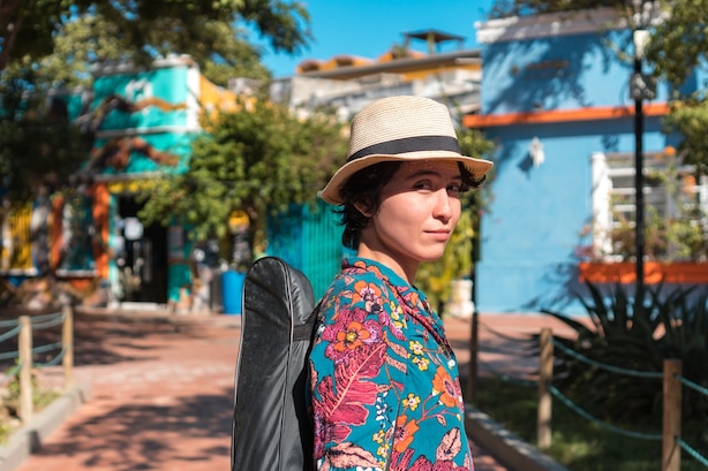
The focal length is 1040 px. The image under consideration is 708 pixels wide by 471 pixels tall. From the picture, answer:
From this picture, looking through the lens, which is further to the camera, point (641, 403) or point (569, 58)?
point (569, 58)

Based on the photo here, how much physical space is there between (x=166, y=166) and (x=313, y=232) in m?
3.53

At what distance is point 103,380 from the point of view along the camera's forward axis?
1190 centimetres

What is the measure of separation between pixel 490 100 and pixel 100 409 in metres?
12.0

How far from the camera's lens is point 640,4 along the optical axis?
35.6 ft

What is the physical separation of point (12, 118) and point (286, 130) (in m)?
6.19

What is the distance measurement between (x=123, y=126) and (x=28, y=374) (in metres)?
15.1

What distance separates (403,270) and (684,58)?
6.60 meters

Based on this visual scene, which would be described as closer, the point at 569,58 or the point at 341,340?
the point at 341,340

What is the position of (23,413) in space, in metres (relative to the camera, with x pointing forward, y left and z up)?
(8.57, 2.73, -1.48)

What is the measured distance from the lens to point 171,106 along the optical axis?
22.4 meters

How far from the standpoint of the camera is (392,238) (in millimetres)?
2205

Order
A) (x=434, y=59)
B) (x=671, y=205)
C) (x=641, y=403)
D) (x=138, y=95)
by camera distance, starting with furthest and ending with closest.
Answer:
(x=434, y=59)
(x=138, y=95)
(x=671, y=205)
(x=641, y=403)

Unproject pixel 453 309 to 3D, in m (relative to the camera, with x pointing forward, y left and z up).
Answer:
(19.90, -1.92, -1.42)

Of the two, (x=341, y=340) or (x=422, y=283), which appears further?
(x=422, y=283)

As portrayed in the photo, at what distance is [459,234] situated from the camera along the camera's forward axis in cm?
1945

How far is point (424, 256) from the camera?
2.20 meters

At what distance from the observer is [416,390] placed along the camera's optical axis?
79.5 inches

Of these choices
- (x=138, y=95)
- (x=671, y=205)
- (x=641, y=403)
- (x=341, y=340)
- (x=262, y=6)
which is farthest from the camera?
(x=138, y=95)

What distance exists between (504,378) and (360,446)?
8678mm

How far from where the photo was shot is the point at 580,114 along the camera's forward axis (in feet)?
62.9

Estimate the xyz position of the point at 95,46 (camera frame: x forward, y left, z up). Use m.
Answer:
(32.08, 8.01, 5.85)

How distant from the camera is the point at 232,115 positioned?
19.8 metres
